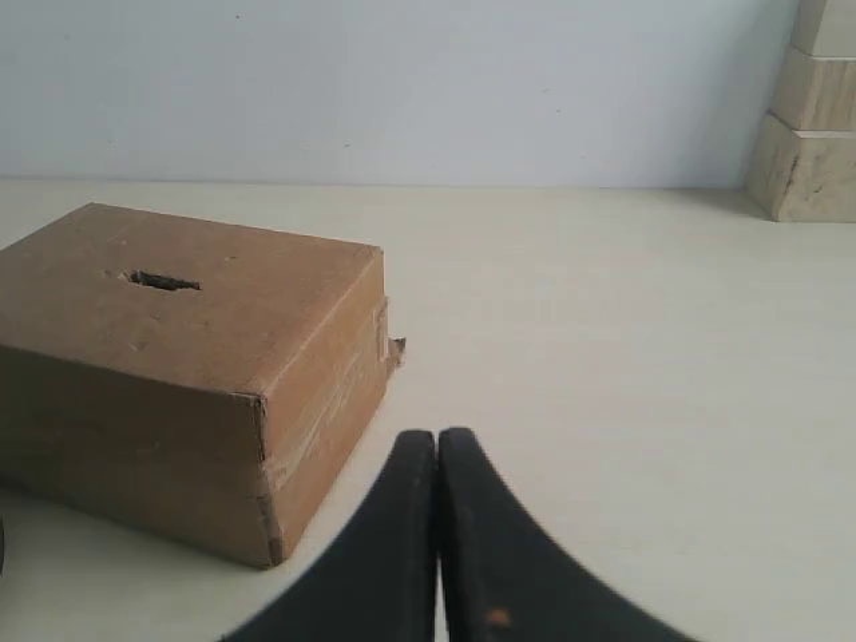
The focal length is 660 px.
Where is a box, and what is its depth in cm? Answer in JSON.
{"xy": [175, 388], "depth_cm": 26.4}
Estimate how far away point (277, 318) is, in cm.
29.9
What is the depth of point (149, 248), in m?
0.359
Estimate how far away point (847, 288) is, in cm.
52.3
